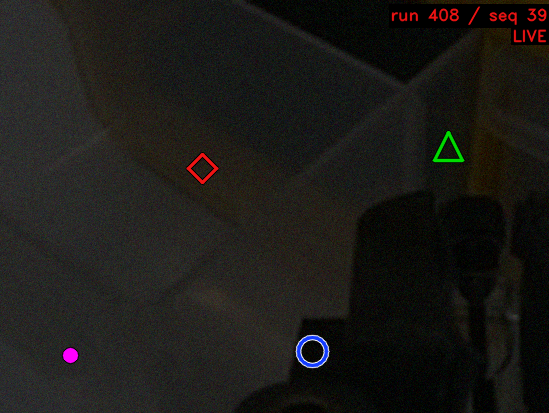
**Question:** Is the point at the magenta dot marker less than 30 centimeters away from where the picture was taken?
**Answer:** yes

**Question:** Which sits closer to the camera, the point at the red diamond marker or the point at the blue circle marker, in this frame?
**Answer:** point at the blue circle marker

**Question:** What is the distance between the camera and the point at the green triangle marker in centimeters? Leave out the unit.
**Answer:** 18.7

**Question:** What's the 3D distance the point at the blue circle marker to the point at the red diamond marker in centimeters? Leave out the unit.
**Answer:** 17.5

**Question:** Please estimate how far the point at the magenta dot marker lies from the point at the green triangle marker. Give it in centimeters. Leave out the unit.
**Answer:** 8.7

